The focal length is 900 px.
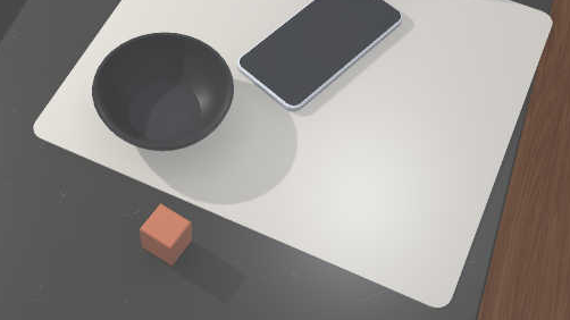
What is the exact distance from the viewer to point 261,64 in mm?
830

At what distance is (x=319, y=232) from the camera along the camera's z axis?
75.3cm

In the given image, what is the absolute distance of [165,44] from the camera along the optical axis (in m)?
0.807

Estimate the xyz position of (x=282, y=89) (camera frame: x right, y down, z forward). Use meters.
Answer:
(-0.003, -0.064, 0.817)

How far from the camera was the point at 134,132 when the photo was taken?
78.3cm

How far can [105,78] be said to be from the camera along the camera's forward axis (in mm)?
783

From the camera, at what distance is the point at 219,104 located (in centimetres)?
78.9

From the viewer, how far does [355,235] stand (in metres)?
0.754

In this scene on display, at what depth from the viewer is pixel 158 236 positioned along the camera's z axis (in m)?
0.704

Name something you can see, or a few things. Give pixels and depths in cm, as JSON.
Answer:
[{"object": "bowl", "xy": [162, 91], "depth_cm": 81.1}, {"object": "block", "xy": [166, 234], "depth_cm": 70.6}]

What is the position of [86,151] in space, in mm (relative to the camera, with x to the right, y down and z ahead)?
(-172, -7, 777)
